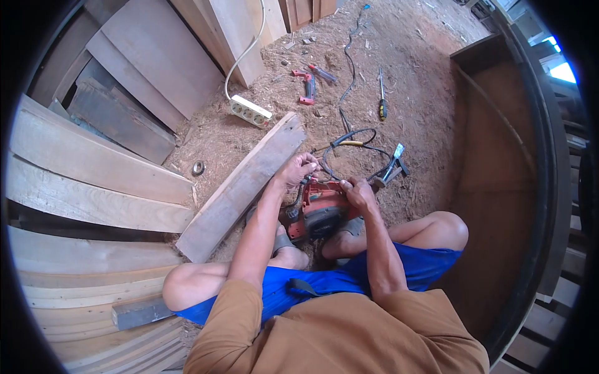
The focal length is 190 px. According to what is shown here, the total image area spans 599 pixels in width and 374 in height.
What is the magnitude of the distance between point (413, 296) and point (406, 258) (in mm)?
106

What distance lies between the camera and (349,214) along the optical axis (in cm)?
55.4

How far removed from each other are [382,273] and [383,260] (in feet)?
0.095

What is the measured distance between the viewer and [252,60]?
541mm

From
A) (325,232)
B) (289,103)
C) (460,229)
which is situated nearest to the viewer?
(460,229)

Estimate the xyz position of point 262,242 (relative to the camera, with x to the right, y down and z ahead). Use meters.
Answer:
(-0.083, 0.114, 0.407)

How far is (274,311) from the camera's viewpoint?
1.216ft

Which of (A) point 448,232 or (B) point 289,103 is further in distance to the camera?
(B) point 289,103

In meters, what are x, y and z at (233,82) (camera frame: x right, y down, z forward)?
(-0.258, -0.421, 0.632)

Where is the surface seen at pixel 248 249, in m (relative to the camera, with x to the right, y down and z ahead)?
(-0.109, 0.125, 0.385)

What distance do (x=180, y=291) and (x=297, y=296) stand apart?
26.7 cm

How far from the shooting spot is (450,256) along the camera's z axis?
0.334 meters

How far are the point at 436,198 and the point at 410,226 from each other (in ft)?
1.508

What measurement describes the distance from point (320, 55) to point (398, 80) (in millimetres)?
432

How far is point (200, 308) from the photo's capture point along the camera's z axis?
29.7cm

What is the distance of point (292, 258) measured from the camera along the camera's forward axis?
0.564 metres

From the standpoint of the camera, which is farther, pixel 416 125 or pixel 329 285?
pixel 416 125

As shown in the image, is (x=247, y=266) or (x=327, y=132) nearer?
(x=247, y=266)

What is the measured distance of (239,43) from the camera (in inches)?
18.33

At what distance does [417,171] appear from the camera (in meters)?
0.730

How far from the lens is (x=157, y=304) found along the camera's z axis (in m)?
0.418

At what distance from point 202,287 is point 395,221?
2.309 feet

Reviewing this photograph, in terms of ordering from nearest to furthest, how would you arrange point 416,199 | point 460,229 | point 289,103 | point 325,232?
point 460,229
point 325,232
point 289,103
point 416,199
